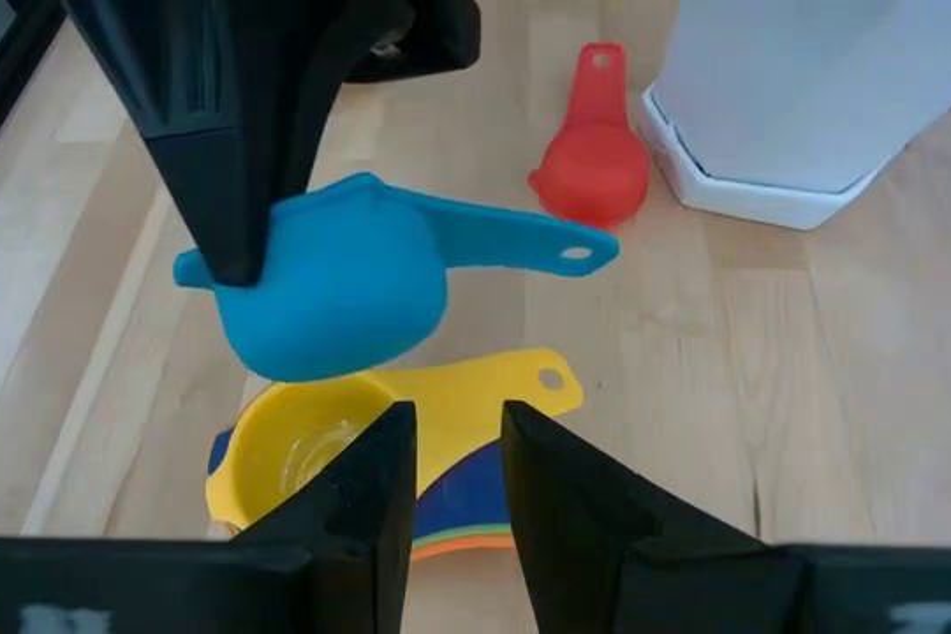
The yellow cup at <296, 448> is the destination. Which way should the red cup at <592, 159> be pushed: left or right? left
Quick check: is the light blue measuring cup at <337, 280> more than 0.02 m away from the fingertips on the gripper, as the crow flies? yes
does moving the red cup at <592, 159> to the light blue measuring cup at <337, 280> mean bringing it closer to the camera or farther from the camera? closer
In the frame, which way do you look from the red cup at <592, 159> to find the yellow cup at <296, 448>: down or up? down
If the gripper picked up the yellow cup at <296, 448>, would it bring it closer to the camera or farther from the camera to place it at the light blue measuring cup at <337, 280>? closer
